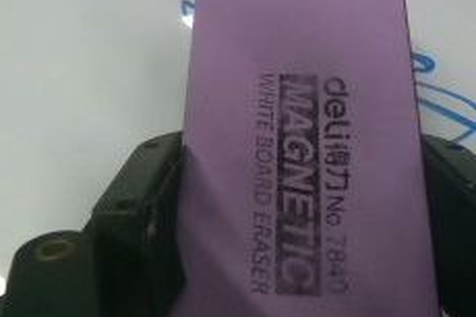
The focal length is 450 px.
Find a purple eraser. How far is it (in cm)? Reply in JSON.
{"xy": [305, 315], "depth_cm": 7.4}
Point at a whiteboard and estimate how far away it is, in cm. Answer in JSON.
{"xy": [1, 30], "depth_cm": 14.3}
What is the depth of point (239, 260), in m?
0.077
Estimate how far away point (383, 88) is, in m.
0.084
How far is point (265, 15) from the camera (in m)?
0.090
